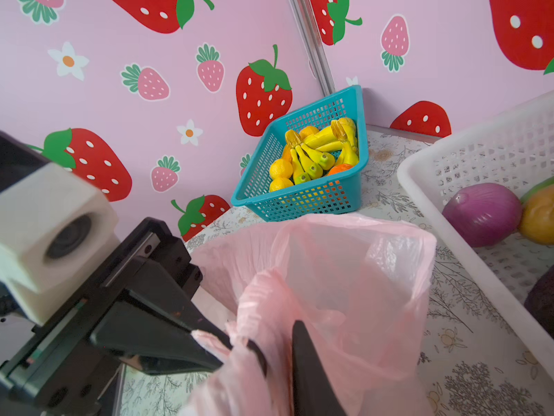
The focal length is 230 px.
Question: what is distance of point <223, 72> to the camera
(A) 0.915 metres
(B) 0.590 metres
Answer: B

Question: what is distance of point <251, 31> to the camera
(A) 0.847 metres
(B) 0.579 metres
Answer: B

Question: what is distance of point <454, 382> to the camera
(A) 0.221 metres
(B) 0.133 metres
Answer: A

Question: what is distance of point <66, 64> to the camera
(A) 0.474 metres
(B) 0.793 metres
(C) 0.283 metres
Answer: A

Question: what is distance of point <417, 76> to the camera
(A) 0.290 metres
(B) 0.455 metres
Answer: B

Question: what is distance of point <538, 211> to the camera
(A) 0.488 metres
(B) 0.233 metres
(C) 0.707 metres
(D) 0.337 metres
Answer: B

